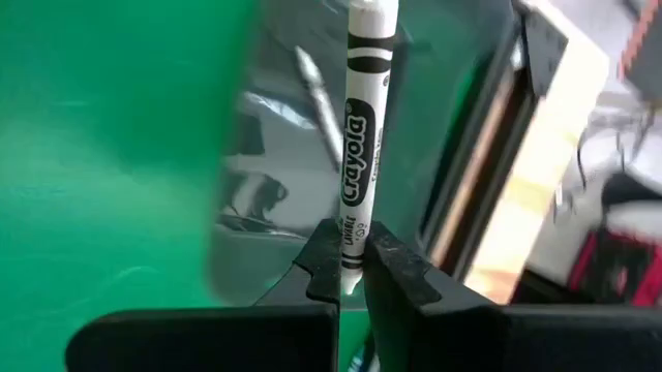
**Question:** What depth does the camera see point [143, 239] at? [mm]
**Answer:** 212 mm

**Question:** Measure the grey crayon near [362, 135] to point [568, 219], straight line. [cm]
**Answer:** 233.2 cm

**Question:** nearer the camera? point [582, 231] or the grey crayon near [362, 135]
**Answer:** the grey crayon near [362, 135]

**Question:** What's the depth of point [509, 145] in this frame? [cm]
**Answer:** 30.2 cm

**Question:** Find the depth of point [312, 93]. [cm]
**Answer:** 23.3 cm

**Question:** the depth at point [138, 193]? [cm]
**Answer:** 20.5 cm

